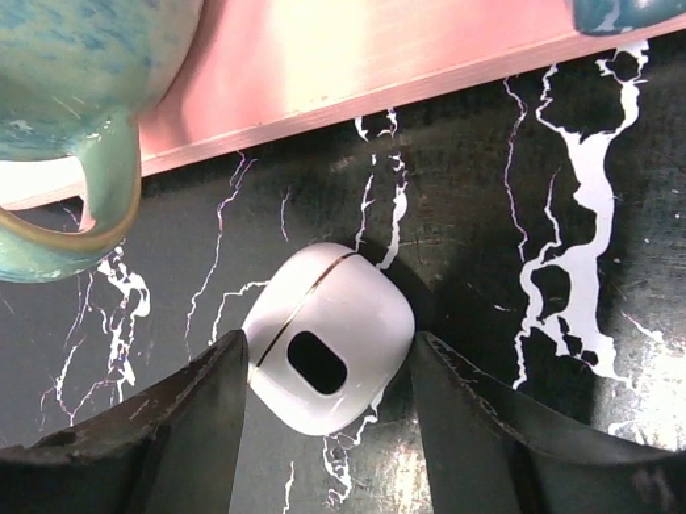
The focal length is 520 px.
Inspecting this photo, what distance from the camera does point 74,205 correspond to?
0.691 ft

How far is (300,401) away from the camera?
143 millimetres

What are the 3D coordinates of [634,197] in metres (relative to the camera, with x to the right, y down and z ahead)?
(0.073, -0.015, 0.130)

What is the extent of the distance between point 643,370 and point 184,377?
0.366ft

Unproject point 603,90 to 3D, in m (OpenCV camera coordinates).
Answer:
(0.066, -0.042, 0.133)

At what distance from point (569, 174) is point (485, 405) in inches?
2.94

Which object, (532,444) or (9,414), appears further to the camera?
(9,414)

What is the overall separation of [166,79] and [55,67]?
0.032 metres

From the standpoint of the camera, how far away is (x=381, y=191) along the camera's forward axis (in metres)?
0.157

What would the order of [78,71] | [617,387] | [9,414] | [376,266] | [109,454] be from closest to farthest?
[109,454], [78,71], [617,387], [376,266], [9,414]

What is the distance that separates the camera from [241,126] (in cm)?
14.3

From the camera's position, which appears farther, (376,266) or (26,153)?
(376,266)

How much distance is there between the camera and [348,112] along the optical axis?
14.1 cm

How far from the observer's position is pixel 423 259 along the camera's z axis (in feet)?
0.499

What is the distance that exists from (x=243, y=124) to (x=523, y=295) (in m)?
0.090

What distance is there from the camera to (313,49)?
0.438 feet

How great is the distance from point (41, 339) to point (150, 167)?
111 millimetres

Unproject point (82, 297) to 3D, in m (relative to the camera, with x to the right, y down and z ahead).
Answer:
(-0.108, 0.017, 0.210)

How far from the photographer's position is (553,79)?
0.452 feet

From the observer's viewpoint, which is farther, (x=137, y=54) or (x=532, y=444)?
(x=137, y=54)

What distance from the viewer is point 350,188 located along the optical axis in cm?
16.2

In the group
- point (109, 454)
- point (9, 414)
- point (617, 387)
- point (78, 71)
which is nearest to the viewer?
point (109, 454)

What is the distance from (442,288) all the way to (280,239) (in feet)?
0.184
